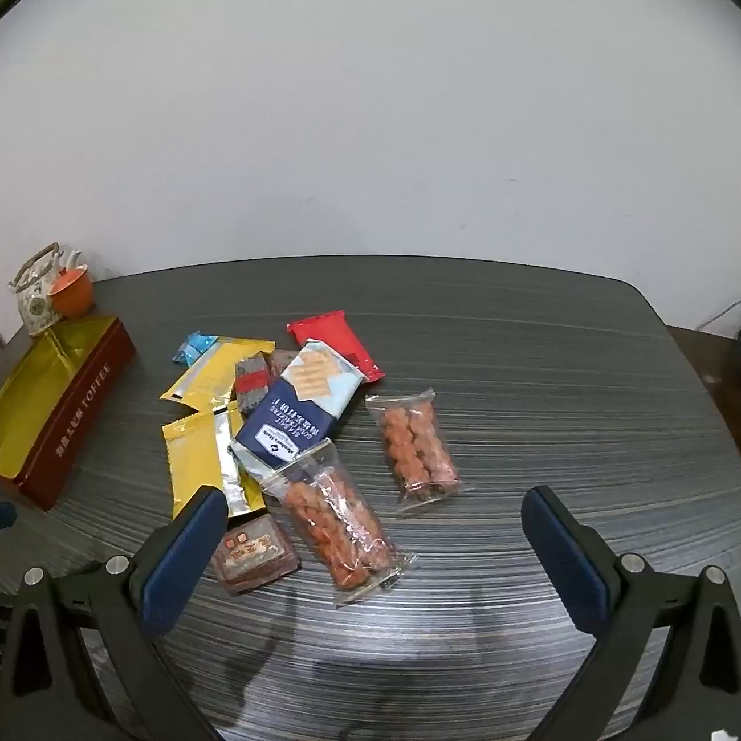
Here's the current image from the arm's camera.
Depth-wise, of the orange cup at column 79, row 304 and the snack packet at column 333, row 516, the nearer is the snack packet.
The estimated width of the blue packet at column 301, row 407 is 5.3 cm.
